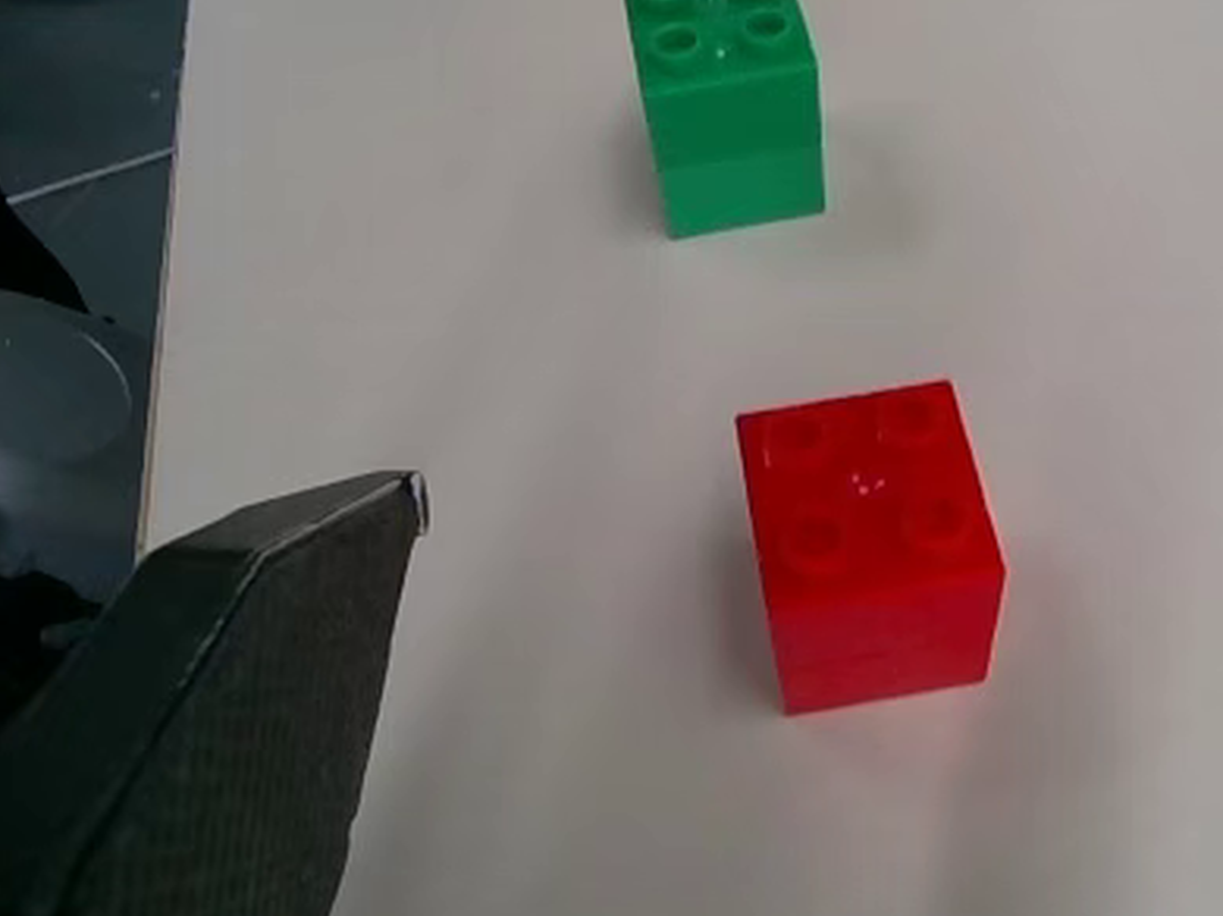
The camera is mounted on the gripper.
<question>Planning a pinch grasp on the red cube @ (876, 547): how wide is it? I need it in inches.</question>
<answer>1.1in</answer>
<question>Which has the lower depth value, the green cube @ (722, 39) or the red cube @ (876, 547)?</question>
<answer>The red cube</answer>
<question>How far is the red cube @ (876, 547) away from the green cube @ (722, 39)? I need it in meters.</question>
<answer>0.099m</answer>
